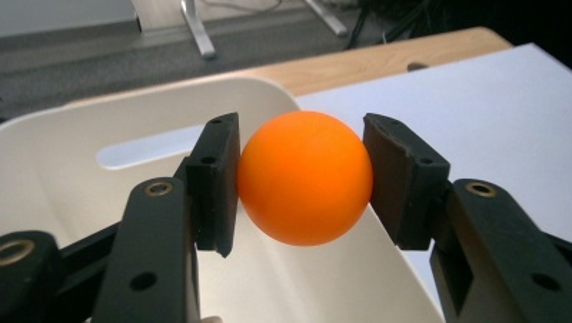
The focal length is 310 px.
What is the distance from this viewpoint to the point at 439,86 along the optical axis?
0.48 metres

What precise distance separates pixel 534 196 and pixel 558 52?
1.20m

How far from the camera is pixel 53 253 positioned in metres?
0.06

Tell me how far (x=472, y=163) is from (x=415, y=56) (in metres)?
0.27

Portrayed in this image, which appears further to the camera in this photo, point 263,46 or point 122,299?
point 263,46

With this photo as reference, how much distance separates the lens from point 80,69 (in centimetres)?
139.6

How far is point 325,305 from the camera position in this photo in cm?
23.8

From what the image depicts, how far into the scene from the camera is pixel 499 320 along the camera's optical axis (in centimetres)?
5.3

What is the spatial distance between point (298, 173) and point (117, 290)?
0.06 m

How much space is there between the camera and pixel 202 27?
163.9 cm

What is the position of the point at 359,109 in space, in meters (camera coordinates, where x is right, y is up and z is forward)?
(0.101, 0.071, 0.428)

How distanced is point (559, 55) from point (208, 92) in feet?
4.98

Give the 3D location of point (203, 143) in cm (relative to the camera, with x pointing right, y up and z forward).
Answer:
(-2.4, 0.5, 9.2)

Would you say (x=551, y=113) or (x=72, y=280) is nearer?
(x=72, y=280)

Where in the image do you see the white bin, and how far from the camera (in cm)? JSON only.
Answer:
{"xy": [66, 166], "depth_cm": 19.9}

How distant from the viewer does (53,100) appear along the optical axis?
1.27m

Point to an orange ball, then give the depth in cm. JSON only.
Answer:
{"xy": [305, 179], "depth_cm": 9.2}

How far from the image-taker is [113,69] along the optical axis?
4.674ft

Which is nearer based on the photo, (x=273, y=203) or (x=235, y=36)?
(x=273, y=203)
